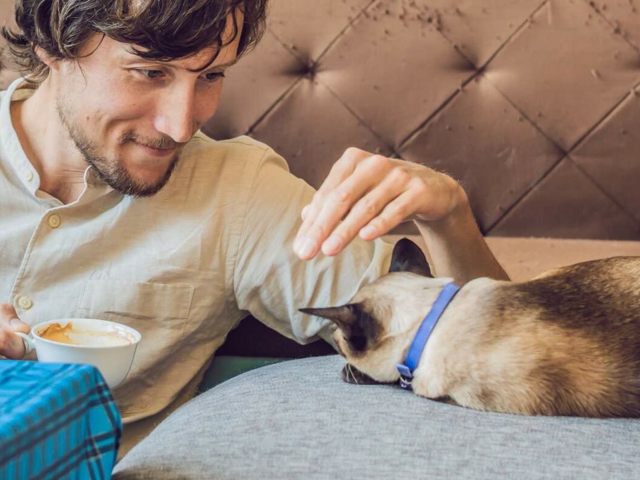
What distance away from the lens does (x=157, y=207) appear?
60.3 inches

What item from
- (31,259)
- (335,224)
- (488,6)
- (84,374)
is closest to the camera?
(84,374)

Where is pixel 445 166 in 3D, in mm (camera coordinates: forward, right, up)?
(2127, 252, 149)

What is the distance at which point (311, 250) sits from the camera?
1218 millimetres

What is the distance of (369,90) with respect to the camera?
2106 mm

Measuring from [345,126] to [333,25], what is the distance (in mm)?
205

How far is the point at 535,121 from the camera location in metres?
2.10

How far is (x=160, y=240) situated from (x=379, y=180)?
0.39 metres

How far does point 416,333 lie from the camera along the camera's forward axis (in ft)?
4.34

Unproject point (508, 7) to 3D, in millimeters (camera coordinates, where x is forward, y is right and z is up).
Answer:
(2073, 374, 462)

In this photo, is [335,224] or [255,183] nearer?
[335,224]

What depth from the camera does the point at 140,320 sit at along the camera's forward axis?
1487 millimetres

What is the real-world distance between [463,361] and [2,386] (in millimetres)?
603

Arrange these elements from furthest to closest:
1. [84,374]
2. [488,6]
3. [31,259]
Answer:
[488,6]
[31,259]
[84,374]

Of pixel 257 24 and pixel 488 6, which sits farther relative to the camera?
pixel 488 6

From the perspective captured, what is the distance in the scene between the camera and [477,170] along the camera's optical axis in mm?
2129

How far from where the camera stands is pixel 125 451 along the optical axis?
1466mm

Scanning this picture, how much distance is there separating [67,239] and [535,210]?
103 centimetres

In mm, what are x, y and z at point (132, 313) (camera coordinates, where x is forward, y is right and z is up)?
(1479, -268, -106)

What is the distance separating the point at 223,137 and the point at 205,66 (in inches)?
27.9

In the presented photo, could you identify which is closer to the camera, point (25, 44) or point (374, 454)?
point (374, 454)

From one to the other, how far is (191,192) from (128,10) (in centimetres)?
29

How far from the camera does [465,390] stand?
127cm
